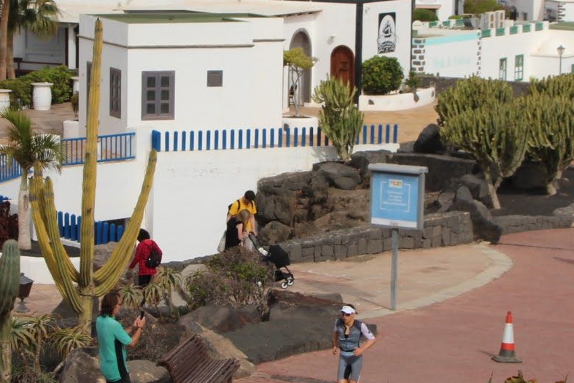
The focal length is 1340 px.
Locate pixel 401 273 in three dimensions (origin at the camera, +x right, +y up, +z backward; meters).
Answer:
(1.54, -1.10, -18.06)

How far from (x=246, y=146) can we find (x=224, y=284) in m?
11.0

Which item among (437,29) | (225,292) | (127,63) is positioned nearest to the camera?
(225,292)

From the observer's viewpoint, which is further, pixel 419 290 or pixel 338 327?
pixel 419 290

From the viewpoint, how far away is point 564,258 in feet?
62.4

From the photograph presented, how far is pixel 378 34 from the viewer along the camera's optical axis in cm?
3642

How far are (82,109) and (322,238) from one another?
37.8 feet

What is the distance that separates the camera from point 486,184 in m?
22.6

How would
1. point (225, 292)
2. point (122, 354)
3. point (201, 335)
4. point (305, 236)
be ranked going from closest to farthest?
point (122, 354)
point (201, 335)
point (225, 292)
point (305, 236)

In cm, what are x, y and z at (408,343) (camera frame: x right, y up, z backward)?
(127, -159, -1405)

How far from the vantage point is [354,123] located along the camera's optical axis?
85.6 feet

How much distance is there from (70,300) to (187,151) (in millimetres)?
12684

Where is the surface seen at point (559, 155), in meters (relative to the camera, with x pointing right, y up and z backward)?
(4.71, 0.62, -23.01)

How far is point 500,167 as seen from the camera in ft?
75.0

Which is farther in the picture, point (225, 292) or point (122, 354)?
point (225, 292)

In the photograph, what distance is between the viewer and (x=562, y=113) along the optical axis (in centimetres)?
2266

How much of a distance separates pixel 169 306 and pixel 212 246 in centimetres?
1098

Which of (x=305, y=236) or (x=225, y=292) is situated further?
(x=305, y=236)

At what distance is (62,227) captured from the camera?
76.4ft

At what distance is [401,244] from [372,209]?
4370mm

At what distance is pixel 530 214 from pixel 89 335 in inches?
417

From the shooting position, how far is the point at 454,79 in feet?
131

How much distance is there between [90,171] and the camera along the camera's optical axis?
43.7 ft
